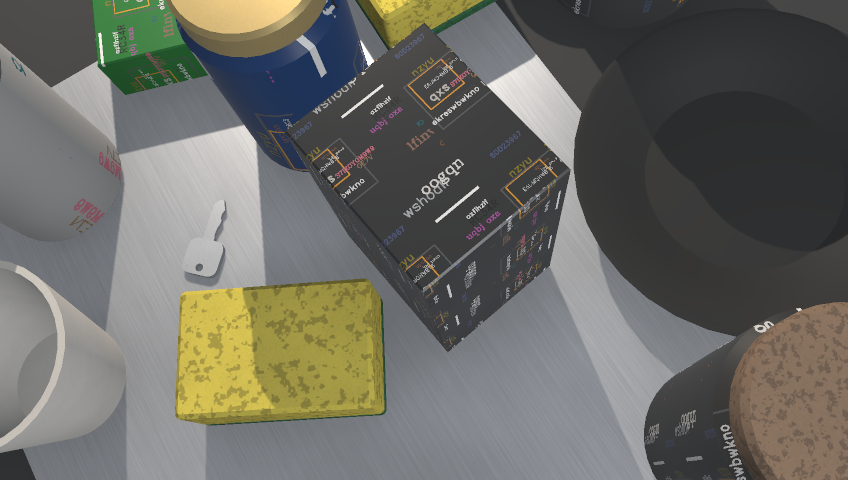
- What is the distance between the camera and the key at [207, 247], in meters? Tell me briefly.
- 0.390 m.
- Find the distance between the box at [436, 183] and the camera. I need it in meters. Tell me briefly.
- Maybe 0.261 m.
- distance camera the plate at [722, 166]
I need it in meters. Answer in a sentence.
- Its depth is about 0.377 m.
